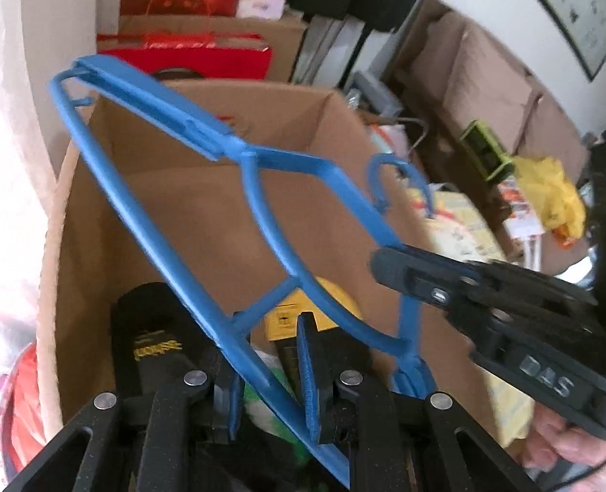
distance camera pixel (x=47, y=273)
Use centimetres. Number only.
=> 10.5
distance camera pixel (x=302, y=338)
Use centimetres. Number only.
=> 10.2
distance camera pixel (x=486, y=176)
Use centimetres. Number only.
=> 61.9
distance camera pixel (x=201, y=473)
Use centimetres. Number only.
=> 14.8
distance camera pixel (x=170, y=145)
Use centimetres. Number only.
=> 26.6
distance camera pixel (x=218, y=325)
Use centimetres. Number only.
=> 9.1
